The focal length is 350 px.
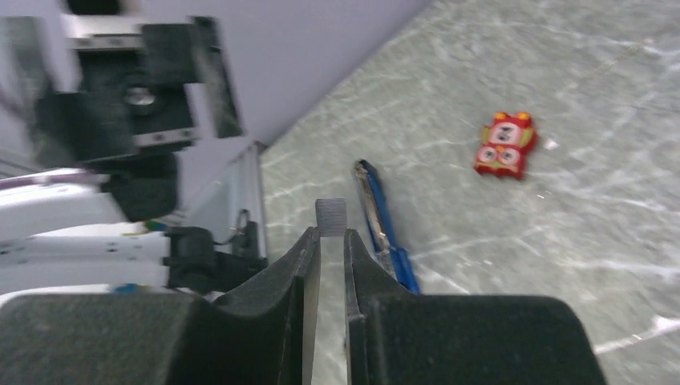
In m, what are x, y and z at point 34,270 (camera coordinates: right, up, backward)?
(-0.366, -0.094, -0.404)

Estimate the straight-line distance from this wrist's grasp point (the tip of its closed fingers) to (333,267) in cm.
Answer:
34.7

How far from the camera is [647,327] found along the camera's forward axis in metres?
0.260

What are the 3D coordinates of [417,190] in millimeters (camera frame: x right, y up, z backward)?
(90, 0, -441)

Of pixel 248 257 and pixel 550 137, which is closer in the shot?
pixel 550 137

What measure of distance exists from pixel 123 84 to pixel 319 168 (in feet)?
1.139

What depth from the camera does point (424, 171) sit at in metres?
0.444

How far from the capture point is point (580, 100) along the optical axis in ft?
1.147

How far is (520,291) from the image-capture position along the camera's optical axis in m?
0.324

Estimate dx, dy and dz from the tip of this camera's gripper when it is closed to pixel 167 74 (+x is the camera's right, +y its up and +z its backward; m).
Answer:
(-0.133, 0.109, -0.119)

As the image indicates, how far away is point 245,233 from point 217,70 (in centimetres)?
43.4

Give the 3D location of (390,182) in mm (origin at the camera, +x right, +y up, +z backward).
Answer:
(60, 11, -473)

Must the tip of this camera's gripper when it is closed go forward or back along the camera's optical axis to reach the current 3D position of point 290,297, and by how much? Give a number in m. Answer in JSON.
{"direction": "back", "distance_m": 0.074}

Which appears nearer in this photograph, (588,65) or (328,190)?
(588,65)

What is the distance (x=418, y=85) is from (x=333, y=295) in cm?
32.0

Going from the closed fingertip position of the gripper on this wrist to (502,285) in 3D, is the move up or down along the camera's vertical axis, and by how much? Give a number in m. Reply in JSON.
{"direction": "down", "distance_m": 0.074}

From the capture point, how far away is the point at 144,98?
0.888ft

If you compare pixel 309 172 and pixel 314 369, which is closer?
pixel 314 369

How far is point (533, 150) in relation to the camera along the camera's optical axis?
36.3 centimetres

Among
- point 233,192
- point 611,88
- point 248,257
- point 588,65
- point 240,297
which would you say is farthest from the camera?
point 233,192

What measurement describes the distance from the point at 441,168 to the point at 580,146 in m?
0.146

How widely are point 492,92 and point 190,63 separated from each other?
13.19 inches

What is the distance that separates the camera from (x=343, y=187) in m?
0.531

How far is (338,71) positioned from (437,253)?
41.5 centimetres

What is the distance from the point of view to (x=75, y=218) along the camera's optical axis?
1.210 ft

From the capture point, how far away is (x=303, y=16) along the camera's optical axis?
0.565 m

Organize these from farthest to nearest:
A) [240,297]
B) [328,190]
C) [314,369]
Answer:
1. [328,190]
2. [314,369]
3. [240,297]
